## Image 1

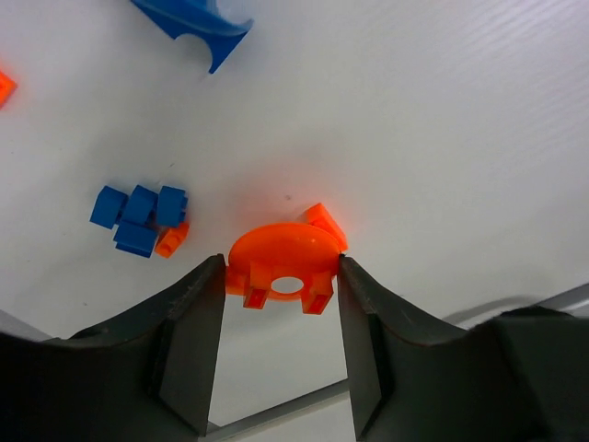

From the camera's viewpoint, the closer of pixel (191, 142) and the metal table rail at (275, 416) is pixel (191, 142).
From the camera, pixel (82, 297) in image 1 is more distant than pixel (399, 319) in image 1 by 11.1 cm.
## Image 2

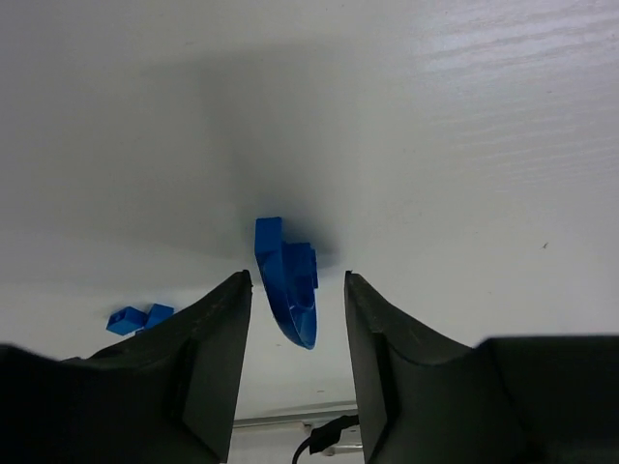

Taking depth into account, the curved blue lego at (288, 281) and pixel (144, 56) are 8.2 cm apart.
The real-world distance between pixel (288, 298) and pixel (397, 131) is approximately 6.6 cm.
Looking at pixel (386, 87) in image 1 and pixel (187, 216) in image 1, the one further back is pixel (187, 216) in image 1.
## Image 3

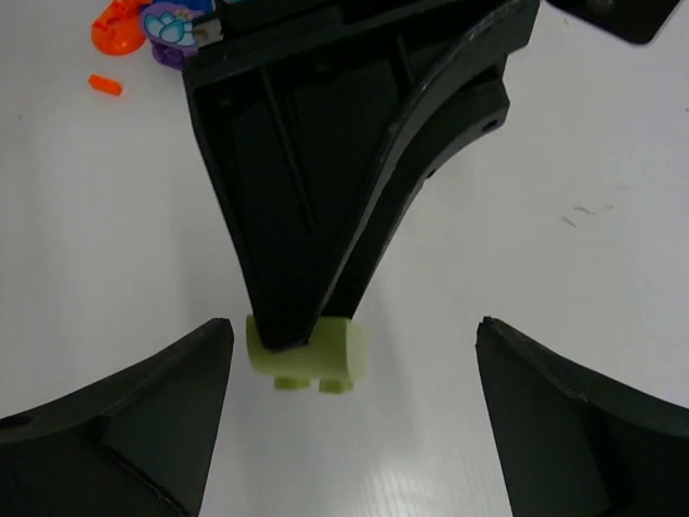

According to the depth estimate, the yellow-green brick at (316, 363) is 15.4 cm from the camera.
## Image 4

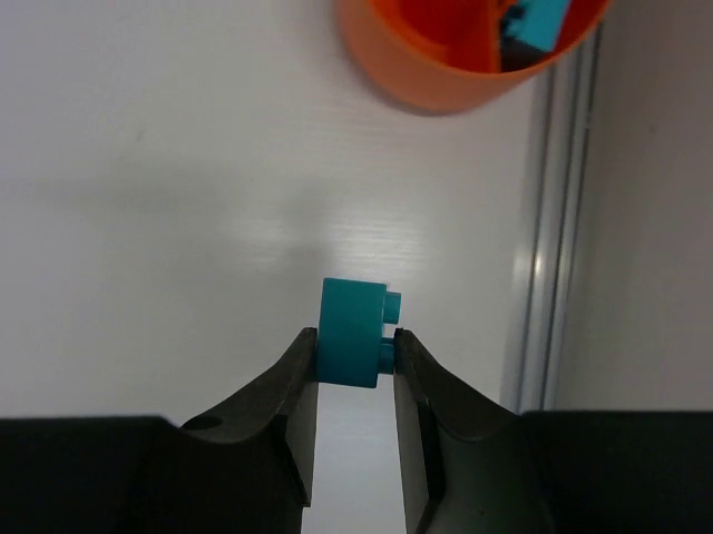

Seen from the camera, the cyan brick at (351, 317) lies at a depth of 13.5 cm.
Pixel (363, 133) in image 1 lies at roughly 14.2 cm from the camera.
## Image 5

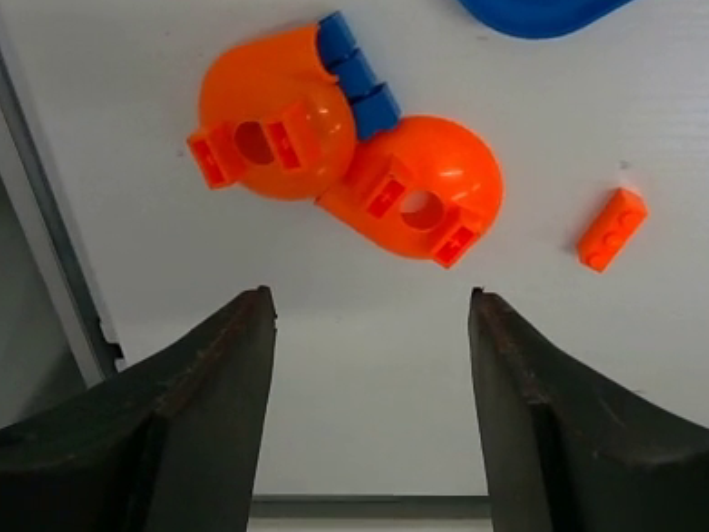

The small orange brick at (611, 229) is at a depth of 20.0 cm.
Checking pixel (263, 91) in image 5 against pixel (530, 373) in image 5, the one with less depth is pixel (530, 373) in image 5.
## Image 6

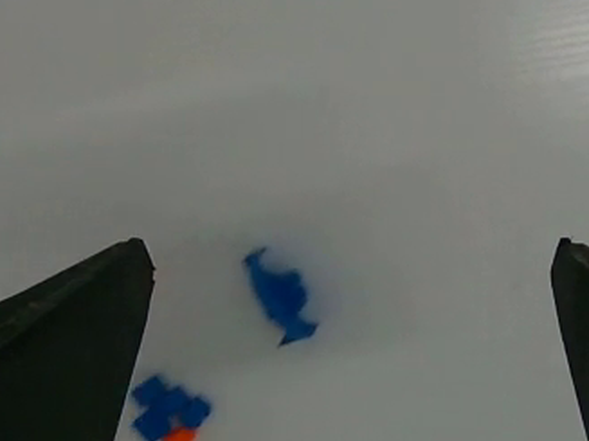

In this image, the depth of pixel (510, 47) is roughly 31.8 cm.
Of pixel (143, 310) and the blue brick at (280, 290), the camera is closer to pixel (143, 310).
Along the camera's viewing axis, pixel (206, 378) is 38.2 cm out.
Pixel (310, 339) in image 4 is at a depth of 12.8 cm.
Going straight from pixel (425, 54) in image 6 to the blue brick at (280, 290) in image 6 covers 13.4 cm.
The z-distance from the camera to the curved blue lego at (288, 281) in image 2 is 13.6 cm.
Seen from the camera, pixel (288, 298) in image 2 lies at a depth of 13.2 cm.
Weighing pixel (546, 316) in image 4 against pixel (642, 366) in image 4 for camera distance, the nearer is pixel (642, 366) in image 4.
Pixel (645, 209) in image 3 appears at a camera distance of 38.4 cm.
